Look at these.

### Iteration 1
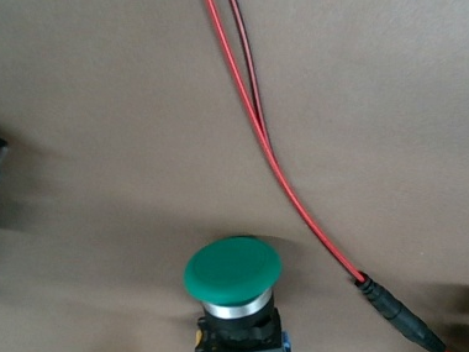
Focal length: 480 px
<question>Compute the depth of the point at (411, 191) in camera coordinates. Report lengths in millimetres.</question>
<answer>198 mm.</answer>
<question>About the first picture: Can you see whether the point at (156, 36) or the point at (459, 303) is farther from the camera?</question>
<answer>The point at (459, 303).</answer>

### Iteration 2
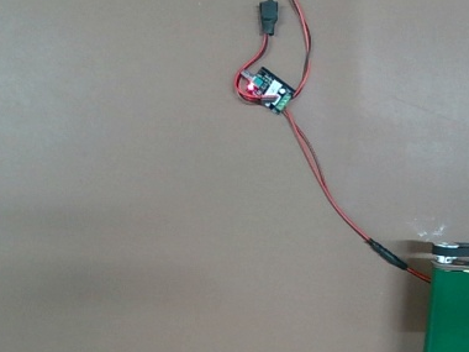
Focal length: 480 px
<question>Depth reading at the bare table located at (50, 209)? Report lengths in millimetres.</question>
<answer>595 mm.</answer>
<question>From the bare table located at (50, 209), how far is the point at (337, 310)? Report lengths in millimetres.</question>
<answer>377 mm.</answer>
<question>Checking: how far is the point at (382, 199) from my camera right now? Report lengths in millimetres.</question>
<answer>578 mm.</answer>
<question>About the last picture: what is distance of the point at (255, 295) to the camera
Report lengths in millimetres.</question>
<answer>591 mm.</answer>
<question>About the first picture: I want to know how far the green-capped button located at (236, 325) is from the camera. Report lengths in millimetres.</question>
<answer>187 mm.</answer>

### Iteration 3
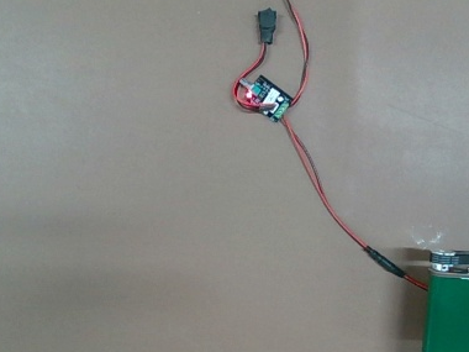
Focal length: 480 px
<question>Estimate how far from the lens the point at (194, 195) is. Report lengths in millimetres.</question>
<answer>589 mm.</answer>
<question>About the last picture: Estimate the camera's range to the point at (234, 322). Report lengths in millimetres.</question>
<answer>592 mm.</answer>
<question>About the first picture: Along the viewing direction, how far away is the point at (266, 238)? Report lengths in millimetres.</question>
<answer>206 mm.</answer>
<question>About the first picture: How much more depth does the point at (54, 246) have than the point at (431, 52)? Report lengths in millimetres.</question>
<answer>28 mm.</answer>
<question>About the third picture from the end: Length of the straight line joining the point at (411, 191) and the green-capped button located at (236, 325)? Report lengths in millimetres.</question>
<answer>91 mm.</answer>
